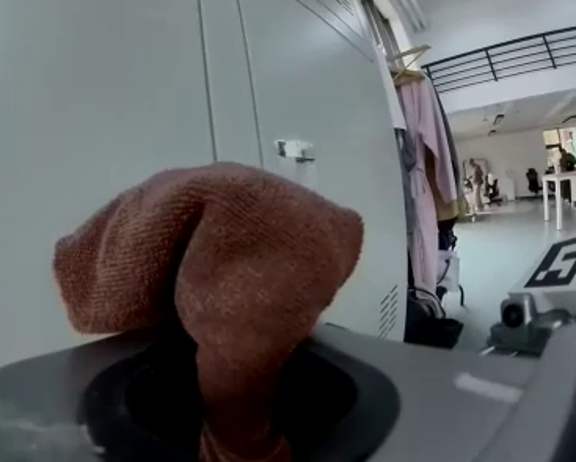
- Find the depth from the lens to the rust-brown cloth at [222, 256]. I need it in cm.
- 6.7 cm
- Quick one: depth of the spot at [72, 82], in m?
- 0.053 m
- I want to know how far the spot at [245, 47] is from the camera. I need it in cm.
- 11.6 cm
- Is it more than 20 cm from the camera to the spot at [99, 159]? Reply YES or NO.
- NO
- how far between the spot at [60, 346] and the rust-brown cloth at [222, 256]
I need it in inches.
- 2.8 in
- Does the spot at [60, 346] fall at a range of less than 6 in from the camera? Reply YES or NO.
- YES
